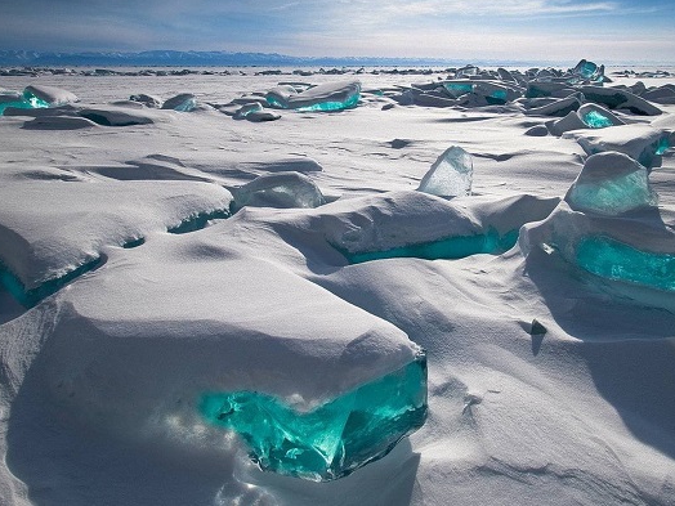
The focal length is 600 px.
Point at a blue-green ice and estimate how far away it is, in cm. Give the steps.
Pixel: (326, 425)
Edge pixels: (208, 420), (427, 410)
Apparent size = √((427 - 208)² + (420 - 410)²) = 219 px
Actual size ≈ 61.3 cm
Depth = focal length × actual size / apparent size = 600 × 61.3 / 219 = 167.9 cm
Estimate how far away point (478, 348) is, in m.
2.139
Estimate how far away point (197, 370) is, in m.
1.698
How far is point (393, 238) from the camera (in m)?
2.834
